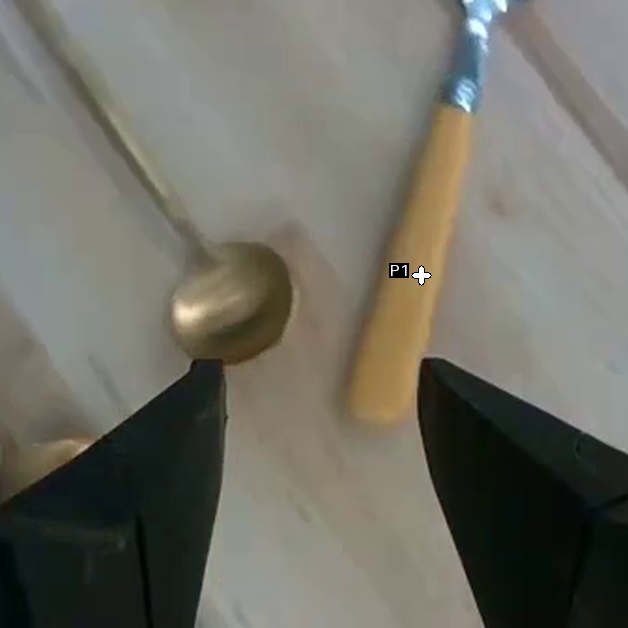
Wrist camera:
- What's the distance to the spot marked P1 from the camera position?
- 18.0 cm
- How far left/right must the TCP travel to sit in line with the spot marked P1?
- right 3.2 cm
